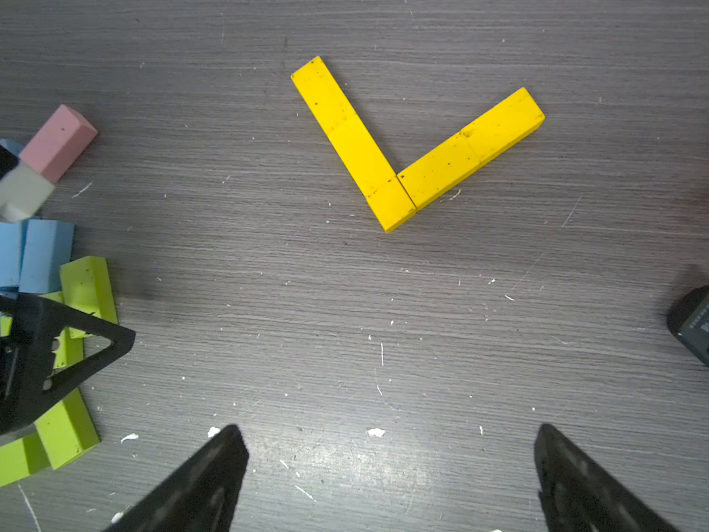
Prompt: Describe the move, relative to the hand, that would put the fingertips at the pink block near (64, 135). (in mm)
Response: left: 302 mm, then up: 68 mm, then forward: 224 mm

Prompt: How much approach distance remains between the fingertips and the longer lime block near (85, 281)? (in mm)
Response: 156 mm

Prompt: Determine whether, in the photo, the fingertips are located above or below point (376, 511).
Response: above

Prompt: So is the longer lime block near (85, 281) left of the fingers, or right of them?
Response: left

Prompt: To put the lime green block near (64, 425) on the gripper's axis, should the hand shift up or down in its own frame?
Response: down

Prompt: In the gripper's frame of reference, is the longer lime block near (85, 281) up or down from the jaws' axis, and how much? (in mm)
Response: down: 34 mm

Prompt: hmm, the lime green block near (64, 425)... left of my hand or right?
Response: left

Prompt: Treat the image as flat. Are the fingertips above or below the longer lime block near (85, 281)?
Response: below

